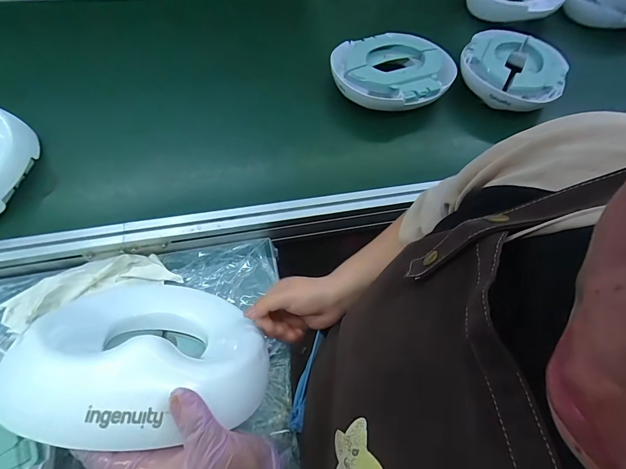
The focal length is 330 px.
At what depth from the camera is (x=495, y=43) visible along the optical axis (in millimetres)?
801

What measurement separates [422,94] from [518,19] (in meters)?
0.47

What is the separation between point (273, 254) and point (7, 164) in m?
0.47

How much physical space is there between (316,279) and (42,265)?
1.495ft

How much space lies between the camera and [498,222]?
231mm

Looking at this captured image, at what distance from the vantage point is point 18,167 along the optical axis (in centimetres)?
57.2

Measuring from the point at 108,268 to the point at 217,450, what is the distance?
413 millimetres

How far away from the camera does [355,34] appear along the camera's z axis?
47.26 inches

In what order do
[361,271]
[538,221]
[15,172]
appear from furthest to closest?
[15,172], [361,271], [538,221]

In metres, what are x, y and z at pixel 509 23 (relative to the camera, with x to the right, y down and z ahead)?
(0.530, -0.569, 0.898)

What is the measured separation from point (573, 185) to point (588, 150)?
0.02 meters

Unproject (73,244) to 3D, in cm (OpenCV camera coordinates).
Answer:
(-38.6, 1.6, 53.8)

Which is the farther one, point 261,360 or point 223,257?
point 223,257

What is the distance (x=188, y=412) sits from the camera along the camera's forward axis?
0.24m

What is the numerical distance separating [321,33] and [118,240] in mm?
1002

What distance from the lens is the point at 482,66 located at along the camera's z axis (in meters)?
0.78

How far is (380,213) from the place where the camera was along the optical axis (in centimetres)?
64.5

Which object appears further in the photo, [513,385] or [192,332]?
[192,332]

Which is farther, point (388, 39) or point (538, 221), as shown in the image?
point (388, 39)

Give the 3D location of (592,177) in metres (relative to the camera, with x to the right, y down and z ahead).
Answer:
(0.178, -0.036, 0.213)

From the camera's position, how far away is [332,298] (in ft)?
1.32

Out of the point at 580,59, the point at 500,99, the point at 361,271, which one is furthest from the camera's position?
the point at 580,59

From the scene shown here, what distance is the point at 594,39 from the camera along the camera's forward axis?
949 millimetres
